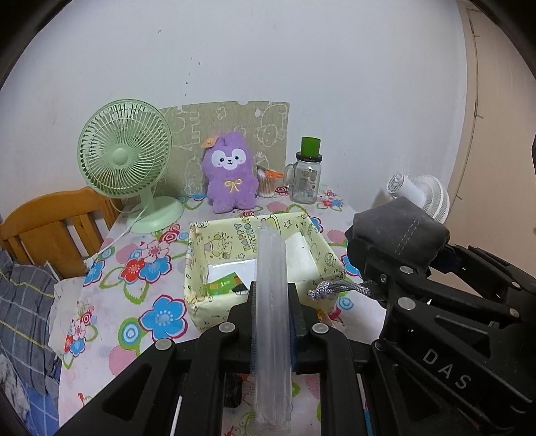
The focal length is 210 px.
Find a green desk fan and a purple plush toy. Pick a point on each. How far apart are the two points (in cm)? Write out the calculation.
Green desk fan: at (125, 141), depth ≈ 28.6 cm
Purple plush toy: at (227, 164), depth ≈ 49.8 cm
Gap across the image ≈ 16.2 cm
Depth gap = 49.8 − 28.6 = 21.2 cm
Total distance = √(gap across the image² + depth gap²) = √(16.2² + 21.2²) = 26.7 cm
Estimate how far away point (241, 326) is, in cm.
7.7
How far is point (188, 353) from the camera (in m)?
0.064
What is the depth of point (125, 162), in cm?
30.6
